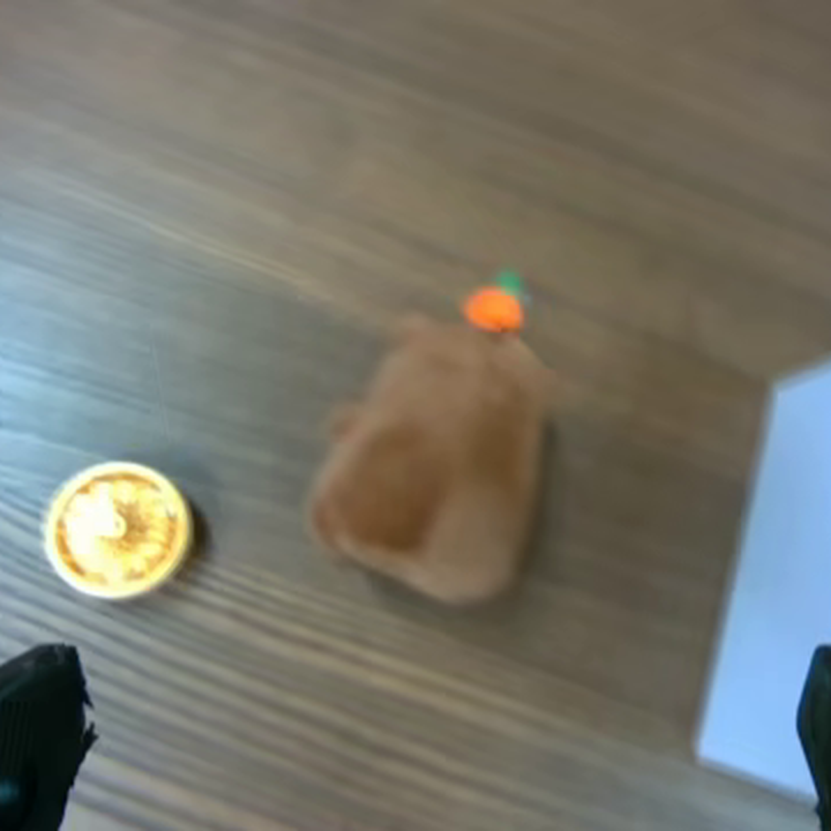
Prompt: From the camera's view, to catch the orange ball before it topples sideways into the yellow ridged disc, put the support on its right or left side?
Response: left

Prompt: With the camera looking straight north, which compass direction, west or east, leads from the orange ball toward the yellow ridged disc?
Response: west

